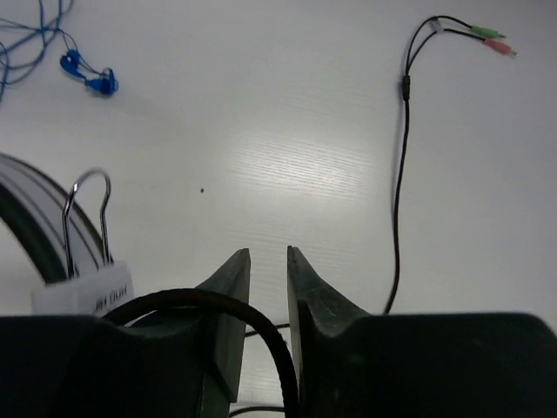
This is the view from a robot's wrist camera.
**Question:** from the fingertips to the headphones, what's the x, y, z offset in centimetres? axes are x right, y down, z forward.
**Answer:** (-17.4, -14.9, 20.0)

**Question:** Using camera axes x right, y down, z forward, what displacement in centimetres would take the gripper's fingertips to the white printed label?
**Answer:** (-6.4, 1.1, -2.3)

